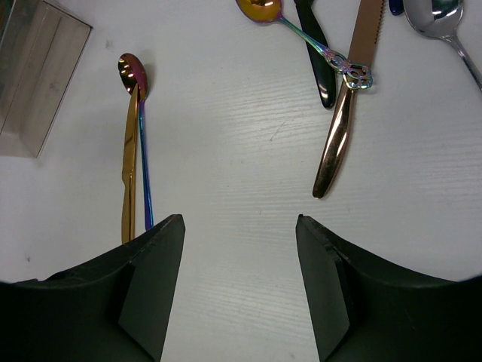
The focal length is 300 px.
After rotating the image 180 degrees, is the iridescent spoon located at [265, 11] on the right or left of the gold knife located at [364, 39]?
Right

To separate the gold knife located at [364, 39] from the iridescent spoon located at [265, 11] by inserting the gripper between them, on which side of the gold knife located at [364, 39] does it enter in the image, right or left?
Left

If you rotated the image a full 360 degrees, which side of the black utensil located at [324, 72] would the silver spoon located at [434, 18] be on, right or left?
Right

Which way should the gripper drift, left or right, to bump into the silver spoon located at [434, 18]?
Right

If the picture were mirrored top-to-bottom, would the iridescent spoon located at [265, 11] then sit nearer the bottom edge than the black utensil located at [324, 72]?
Yes

